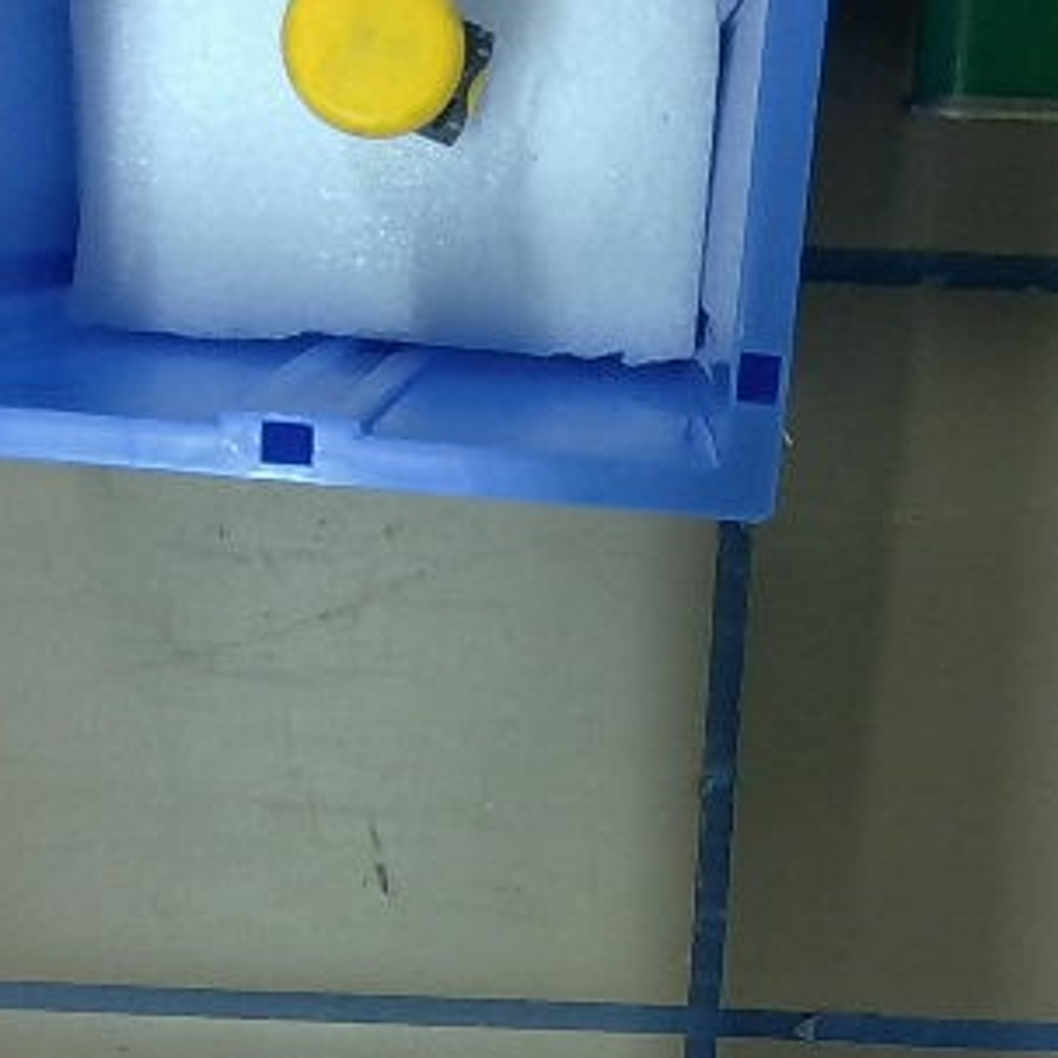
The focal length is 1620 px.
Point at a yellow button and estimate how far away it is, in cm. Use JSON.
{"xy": [375, 29], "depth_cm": 33.8}
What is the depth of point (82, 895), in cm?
50.3
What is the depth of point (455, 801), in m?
0.497
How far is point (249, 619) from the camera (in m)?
0.483
